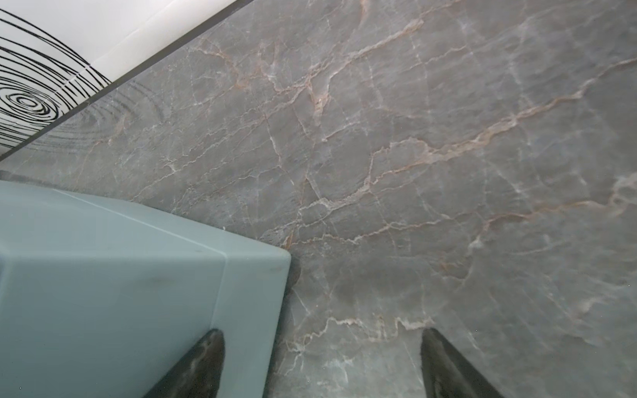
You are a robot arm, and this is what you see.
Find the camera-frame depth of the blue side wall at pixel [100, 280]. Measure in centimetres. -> 6.5 centimetres
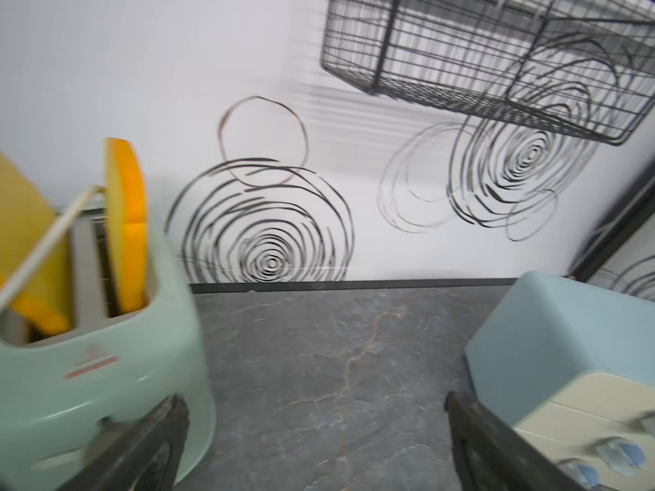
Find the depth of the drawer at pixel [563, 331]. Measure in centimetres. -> 27.3 centimetres
